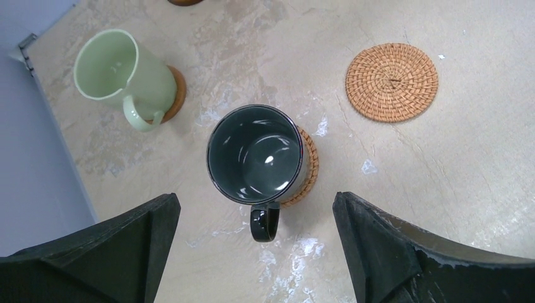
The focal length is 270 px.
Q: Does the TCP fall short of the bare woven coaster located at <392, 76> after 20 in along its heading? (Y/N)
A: N
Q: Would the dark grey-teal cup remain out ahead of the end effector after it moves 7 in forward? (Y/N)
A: N
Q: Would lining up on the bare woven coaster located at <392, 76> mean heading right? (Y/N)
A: Y
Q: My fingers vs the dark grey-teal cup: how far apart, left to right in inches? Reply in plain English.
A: My estimate is 0.4 in left.
